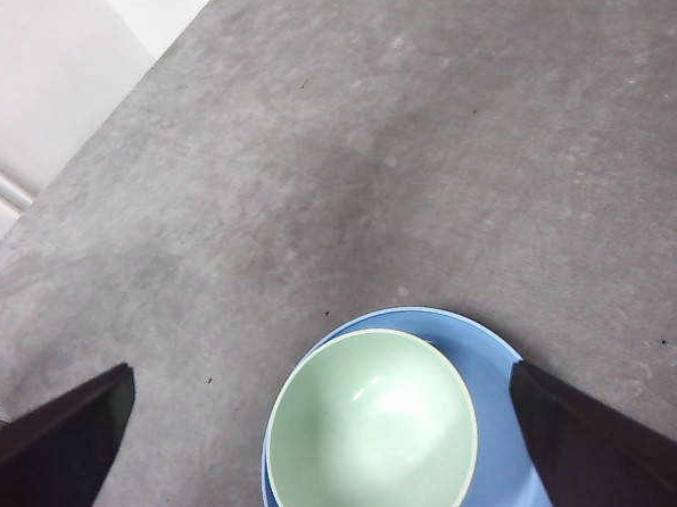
Question: right or left: where does the plate at <495, 359> have to go to get to the bowl at <372, 433>? Return JSON.
Answer: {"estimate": "left"}

Question: Would the fingertips move past the plate at <495, 359> with the gripper advancing 10 centimeters? Return JSON.
Answer: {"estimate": false}

